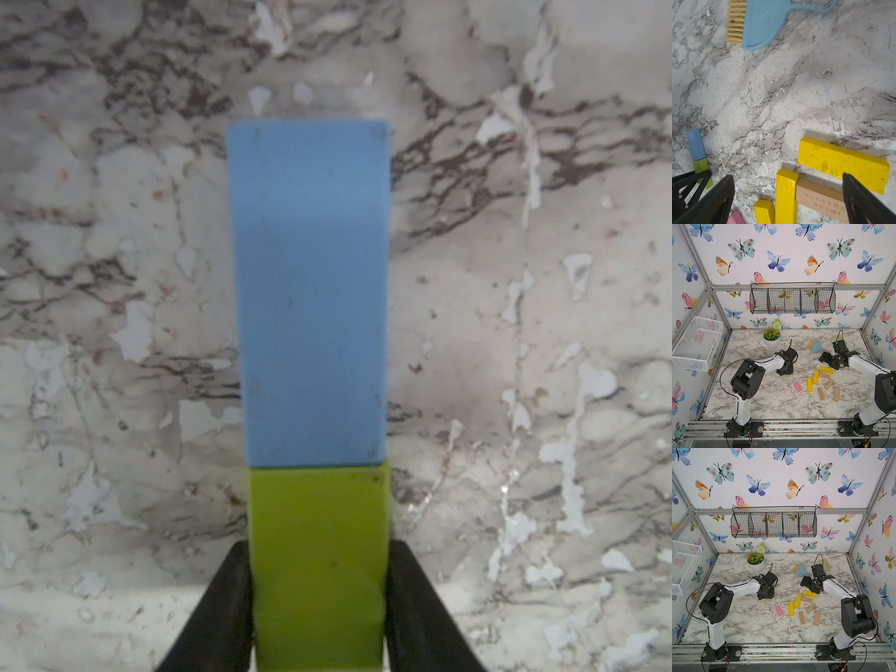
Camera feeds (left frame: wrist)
Judging by the wrist camera, the tool tip reaches alignment with the green block near (318, 554) by moving up.
